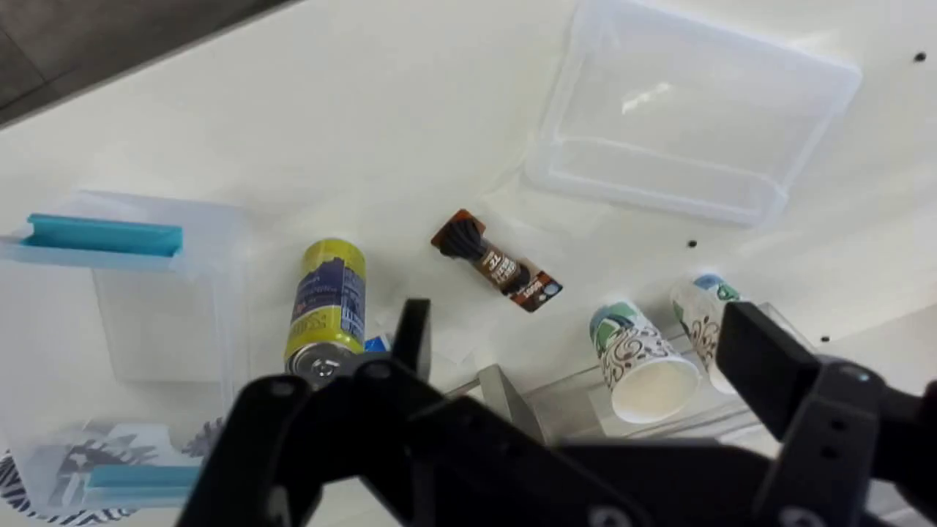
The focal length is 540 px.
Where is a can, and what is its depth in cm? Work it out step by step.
Location: (326, 324)
Endpoints: (294, 302), (364, 315)
Size in pixels = √((364 − 294)² + (315 − 302)²) = 71 px
Real size ≈ 5.5 cm
Distance from the camera = focal length × real size ÷ size in pixels = 540 × 5.5 ÷ 71 = 41.8 cm
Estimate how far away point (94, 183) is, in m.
0.431
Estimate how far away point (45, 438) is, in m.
0.569
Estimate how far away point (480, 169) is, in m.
0.475
